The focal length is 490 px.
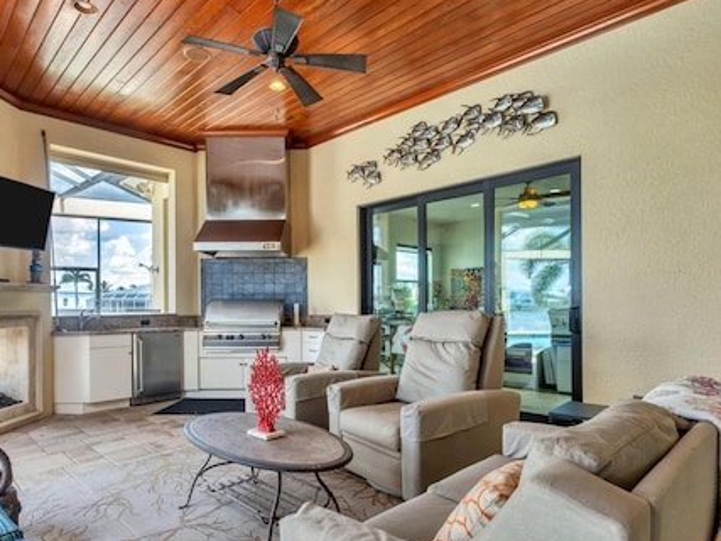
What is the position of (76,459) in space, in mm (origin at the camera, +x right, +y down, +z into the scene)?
(-1953, 1299, 3206)

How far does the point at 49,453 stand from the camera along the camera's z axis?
331 cm

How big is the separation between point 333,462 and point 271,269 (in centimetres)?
391

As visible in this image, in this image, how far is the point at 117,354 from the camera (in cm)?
469

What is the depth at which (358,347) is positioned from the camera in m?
3.76

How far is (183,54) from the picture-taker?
368 centimetres

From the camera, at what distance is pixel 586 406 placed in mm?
2959

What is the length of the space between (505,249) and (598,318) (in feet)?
3.13

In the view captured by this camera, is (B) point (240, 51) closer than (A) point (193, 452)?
Yes

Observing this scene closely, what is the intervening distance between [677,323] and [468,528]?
2.67 m

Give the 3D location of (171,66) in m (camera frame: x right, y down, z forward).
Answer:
(-1.49, -1.59, 3.88)

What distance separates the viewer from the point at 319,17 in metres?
3.23

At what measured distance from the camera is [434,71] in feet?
13.5

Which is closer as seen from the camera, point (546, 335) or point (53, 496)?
point (53, 496)

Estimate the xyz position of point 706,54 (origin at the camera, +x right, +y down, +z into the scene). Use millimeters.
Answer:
(2077, -1283, 3068)

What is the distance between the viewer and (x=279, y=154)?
540cm

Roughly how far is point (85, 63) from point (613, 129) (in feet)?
12.9

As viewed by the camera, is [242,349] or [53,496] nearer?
[53,496]

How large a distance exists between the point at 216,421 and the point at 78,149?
11.9 ft

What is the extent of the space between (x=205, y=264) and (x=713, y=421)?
519 cm

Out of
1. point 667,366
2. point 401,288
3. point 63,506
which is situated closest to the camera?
point 63,506

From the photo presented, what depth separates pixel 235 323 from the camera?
518 centimetres

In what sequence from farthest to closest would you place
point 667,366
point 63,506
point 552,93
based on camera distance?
point 552,93, point 667,366, point 63,506
